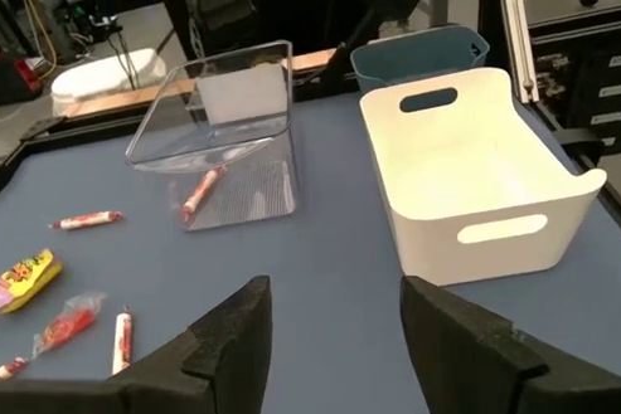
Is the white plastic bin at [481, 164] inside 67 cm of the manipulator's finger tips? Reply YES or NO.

YES

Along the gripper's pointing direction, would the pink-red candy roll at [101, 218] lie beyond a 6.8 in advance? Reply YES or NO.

YES

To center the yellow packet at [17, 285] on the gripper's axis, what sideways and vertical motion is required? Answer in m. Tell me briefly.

Go 0.293 m to the left and 0.134 m down.

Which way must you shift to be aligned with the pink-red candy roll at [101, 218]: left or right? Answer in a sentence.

For alignment with the pink-red candy roll at [101, 218], the direction of travel is left.

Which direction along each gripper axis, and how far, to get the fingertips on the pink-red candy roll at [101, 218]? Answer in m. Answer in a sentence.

It's 0.243 m to the left, 0.093 m down and 0.354 m forward in the gripper's frame.

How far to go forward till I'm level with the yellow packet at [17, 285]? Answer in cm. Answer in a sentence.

Projected onto the approach axis, the distance from the fingertips to the yellow packet at [17, 285] comes to 26.3 cm.

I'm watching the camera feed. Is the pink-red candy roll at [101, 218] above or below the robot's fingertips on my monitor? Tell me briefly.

In the image, the pink-red candy roll at [101, 218] is above the robot's fingertips.

